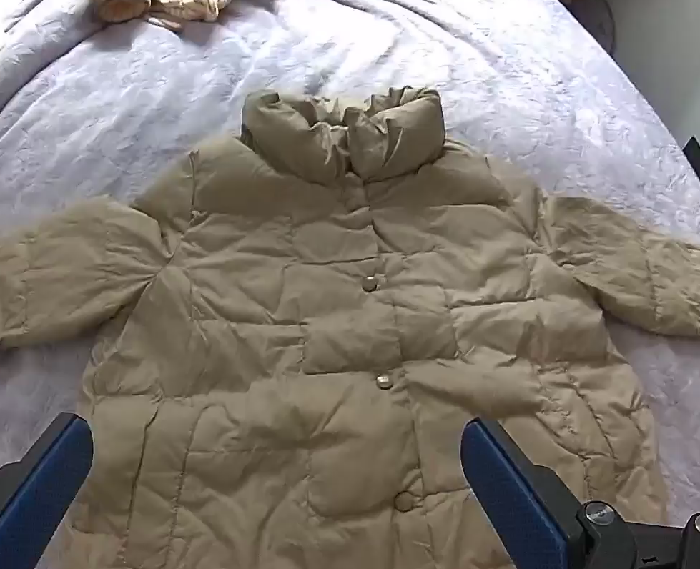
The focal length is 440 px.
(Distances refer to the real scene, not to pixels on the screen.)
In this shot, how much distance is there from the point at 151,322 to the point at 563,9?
1.165 meters

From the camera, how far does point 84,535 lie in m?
0.270

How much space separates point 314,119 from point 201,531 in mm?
464

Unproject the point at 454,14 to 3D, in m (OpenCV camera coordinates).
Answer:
(0.245, -0.567, 0.808)

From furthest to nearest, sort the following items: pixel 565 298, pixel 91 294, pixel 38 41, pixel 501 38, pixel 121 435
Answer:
1. pixel 501 38
2. pixel 38 41
3. pixel 565 298
4. pixel 91 294
5. pixel 121 435

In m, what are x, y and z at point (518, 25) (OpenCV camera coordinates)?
(0.406, -0.574, 0.833)

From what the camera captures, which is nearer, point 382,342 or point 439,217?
point 382,342

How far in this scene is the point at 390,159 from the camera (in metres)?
0.494

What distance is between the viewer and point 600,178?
59.5 cm

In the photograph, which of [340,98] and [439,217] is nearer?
[439,217]

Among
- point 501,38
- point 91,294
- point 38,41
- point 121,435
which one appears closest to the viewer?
point 121,435

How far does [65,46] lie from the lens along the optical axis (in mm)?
632

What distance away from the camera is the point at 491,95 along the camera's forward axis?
66.7cm

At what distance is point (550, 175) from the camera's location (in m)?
0.581

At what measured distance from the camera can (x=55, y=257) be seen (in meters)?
0.401

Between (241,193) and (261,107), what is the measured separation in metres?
0.110

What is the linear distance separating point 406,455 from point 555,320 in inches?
8.39

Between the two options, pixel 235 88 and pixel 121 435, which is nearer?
pixel 121 435

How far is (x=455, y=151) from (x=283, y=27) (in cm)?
42.9

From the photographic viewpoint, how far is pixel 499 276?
1.495 ft

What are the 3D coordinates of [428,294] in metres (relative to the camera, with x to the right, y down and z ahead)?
(0.078, 0.009, 0.439)

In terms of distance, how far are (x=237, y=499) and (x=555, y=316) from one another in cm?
34.7

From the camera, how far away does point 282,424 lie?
0.335 metres
